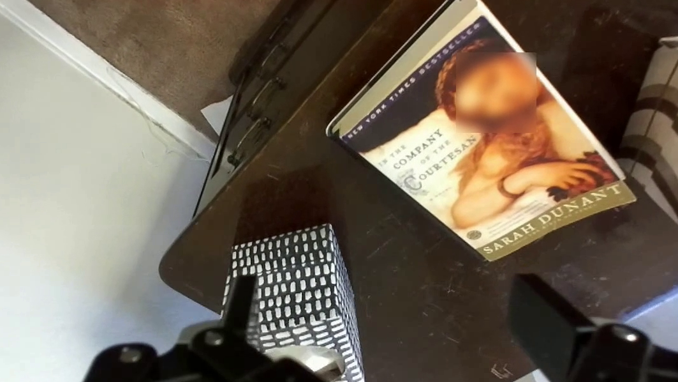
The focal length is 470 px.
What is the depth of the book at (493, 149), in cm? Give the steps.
True size ~ 13.5 cm
Opposite edges: (431, 214), (553, 87)
Size in the image = sqrt((553 - 431)**2 + (214 - 87)**2) = 176 px
Distance = focal length * true size / size in the image = 470 * 13.5 / 176 = 36.1 cm
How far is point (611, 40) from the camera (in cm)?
37.6
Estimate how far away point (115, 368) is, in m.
0.102
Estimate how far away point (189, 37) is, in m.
1.110
